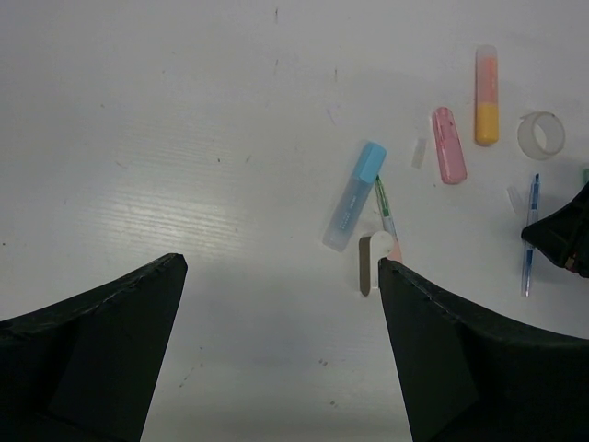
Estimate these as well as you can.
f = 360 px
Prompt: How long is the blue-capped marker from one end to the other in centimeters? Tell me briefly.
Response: 11.5 cm.

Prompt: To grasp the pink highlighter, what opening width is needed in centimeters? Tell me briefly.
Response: 2.5 cm

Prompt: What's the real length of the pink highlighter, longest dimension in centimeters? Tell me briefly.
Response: It's about 8.6 cm long.

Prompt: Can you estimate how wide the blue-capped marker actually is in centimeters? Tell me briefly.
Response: The blue-capped marker: about 2.4 cm.

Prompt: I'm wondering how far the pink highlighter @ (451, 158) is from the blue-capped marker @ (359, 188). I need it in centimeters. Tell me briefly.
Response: My estimate is 11.5 cm.

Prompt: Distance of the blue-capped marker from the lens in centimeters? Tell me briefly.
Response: Maybe 36.2 cm.

